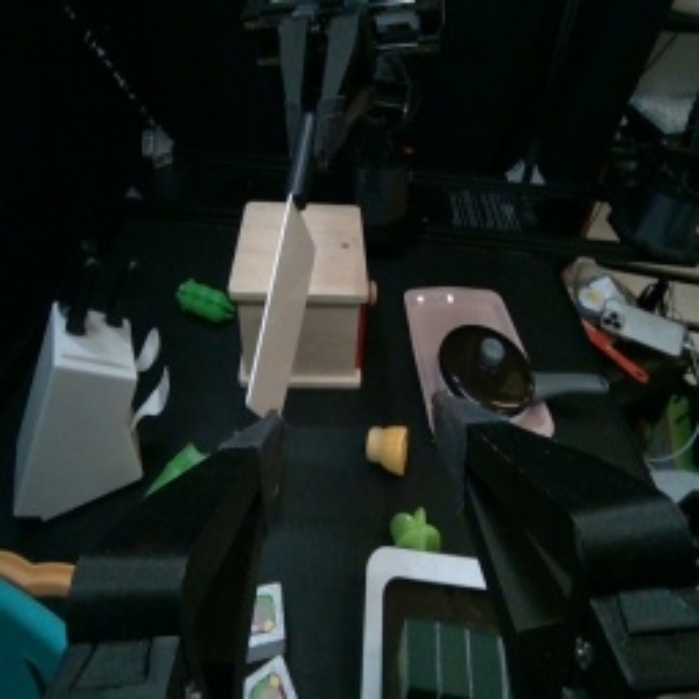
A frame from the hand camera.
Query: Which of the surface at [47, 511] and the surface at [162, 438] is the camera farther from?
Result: The surface at [162, 438]
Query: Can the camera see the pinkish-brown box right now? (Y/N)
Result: Y
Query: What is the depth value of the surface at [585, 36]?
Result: 586 mm
